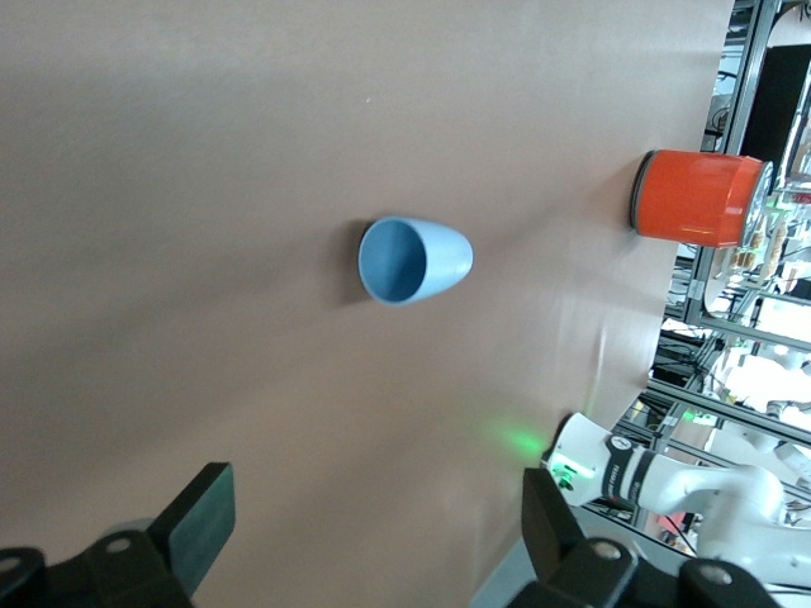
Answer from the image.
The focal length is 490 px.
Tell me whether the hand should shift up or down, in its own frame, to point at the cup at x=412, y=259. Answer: up
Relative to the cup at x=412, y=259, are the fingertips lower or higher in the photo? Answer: lower
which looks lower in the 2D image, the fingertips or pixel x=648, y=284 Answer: the fingertips
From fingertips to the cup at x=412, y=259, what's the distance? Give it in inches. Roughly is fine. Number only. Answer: 13
